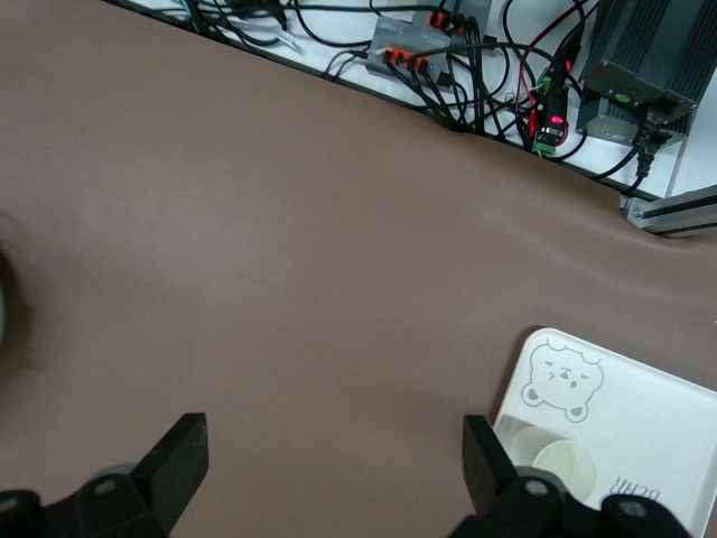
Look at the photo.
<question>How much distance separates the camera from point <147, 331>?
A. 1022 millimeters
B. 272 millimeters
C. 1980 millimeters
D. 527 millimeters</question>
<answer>D. 527 millimeters</answer>
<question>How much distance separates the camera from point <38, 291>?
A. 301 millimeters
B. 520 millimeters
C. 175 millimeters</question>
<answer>B. 520 millimeters</answer>
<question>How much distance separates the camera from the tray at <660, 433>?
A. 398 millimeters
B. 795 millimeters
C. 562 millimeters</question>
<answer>C. 562 millimeters</answer>
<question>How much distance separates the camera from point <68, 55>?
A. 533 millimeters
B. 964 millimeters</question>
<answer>A. 533 millimeters</answer>
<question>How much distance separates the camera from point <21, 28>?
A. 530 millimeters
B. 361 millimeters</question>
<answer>A. 530 millimeters</answer>
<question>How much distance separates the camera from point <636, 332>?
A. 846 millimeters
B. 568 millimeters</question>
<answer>B. 568 millimeters</answer>
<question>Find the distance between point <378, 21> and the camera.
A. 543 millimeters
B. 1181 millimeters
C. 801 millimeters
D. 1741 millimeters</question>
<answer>A. 543 millimeters</answer>
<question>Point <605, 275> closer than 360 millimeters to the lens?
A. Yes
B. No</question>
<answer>B. No</answer>
